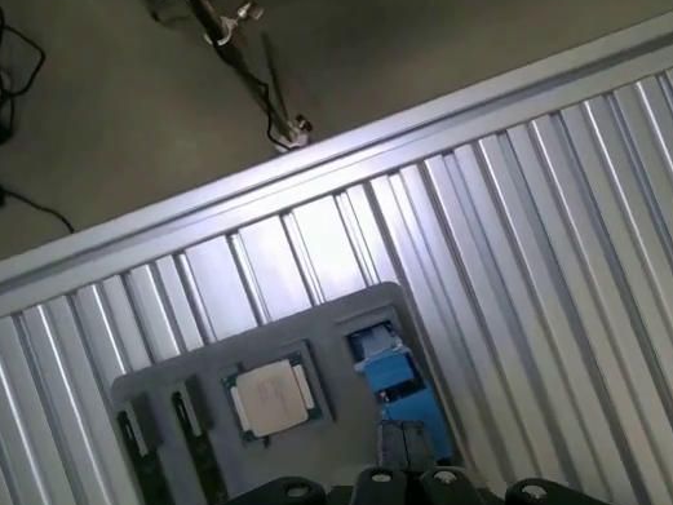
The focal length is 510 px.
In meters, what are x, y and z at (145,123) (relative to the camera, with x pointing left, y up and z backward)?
(0.458, 0.310, -1.230)

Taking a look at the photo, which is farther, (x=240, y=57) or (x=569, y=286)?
(x=240, y=57)

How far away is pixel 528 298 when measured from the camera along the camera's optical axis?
1.119ft

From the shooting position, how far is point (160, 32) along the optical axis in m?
1.236

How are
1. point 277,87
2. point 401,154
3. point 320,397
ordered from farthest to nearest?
point 277,87 → point 401,154 → point 320,397

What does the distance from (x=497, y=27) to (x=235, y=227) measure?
3.507ft

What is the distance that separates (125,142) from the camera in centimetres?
123.0

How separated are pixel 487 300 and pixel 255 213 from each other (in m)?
0.170

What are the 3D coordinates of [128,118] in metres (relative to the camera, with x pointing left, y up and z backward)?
(0.499, 0.323, -1.233)

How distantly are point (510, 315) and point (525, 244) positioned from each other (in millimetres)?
50

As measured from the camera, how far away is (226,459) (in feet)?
1.121

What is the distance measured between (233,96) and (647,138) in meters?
1.037

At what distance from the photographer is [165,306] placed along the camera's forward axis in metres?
0.356

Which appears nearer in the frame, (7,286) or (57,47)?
(7,286)

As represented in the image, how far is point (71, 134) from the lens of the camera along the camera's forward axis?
123.7 cm

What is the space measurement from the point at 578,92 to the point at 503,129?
2.33 inches

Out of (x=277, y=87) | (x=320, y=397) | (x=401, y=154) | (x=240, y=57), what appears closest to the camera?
(x=320, y=397)

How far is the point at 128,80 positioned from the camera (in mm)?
1237

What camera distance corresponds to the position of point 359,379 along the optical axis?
33.7 centimetres

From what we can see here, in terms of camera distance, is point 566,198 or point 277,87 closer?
point 566,198

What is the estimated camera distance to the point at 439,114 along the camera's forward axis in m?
0.348

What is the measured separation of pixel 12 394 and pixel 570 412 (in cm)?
38.3

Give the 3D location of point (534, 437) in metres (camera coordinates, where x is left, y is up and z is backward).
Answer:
(-0.134, -0.125, -0.339)
